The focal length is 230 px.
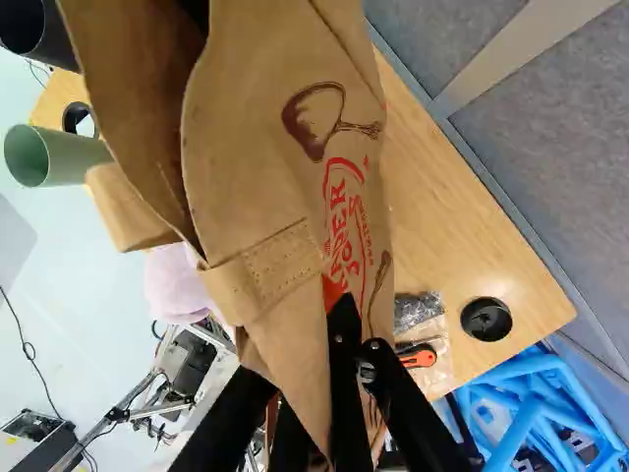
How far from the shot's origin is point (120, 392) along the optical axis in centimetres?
163.0

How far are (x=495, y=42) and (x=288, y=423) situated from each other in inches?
14.39

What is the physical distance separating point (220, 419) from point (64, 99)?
27.76 inches

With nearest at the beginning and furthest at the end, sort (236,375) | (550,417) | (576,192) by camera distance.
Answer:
1. (236,375)
2. (576,192)
3. (550,417)

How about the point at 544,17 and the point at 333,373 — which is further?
the point at 544,17

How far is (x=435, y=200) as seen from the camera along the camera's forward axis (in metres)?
0.421

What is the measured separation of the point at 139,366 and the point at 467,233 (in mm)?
2054

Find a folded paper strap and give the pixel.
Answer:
(262, 268)

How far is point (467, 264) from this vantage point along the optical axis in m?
0.443

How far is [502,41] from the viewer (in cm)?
22.6

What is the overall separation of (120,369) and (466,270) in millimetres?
2165

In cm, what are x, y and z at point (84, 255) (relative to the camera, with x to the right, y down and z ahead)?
(-143.2, 5.5, 138.2)

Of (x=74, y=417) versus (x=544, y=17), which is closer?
(x=544, y=17)

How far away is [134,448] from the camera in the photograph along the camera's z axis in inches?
70.03

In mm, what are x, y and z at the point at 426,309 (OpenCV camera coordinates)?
(202, 125, 462)

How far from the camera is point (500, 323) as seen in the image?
1.464 ft

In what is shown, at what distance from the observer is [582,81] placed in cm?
19.0

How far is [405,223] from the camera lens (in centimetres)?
43.7
